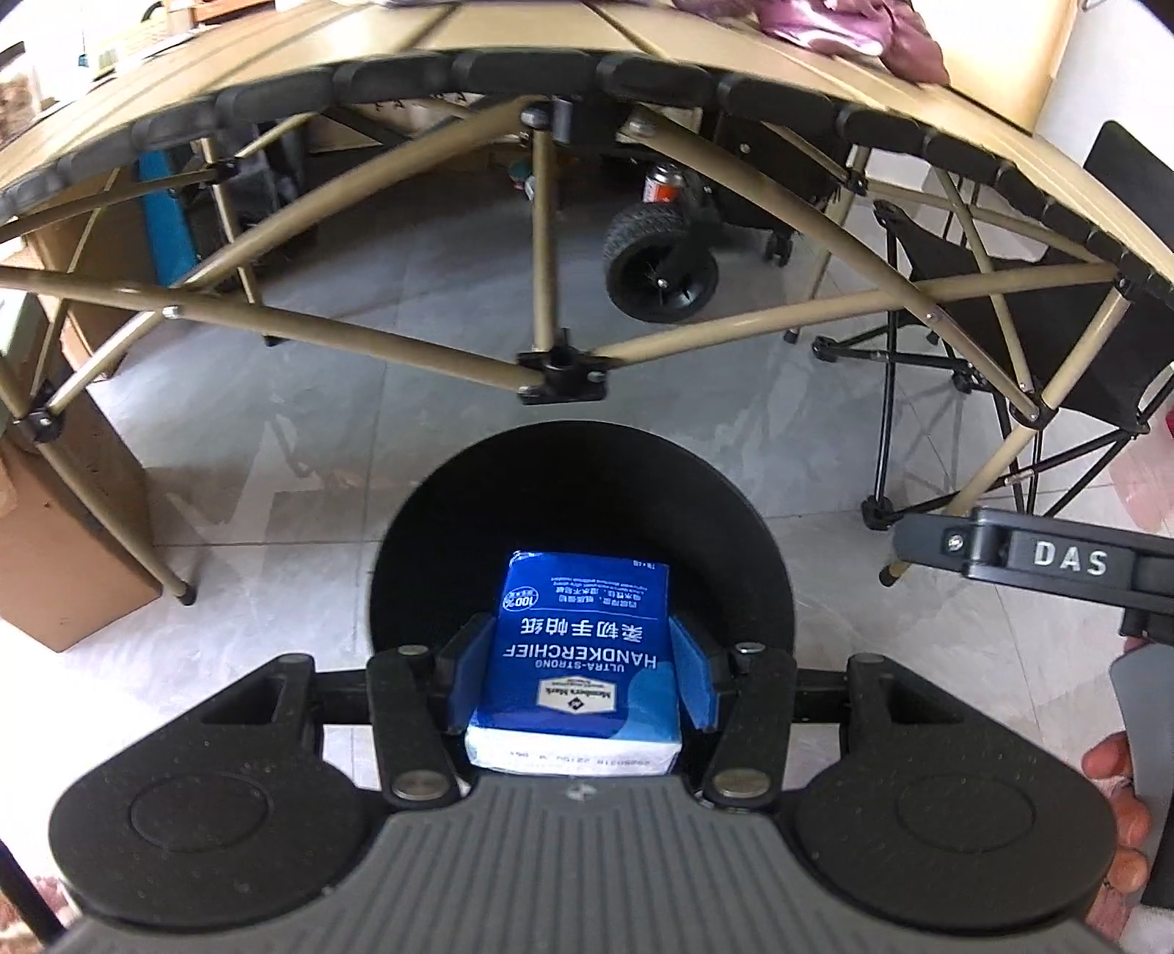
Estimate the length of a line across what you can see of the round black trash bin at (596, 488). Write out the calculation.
Physical size ≈ 20.4 cm
Edges: (386, 536), (771, 536)
Size in pixels = 771 − 386 = 385 px
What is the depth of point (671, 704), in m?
0.116
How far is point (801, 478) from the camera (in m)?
0.663
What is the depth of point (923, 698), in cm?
7.6
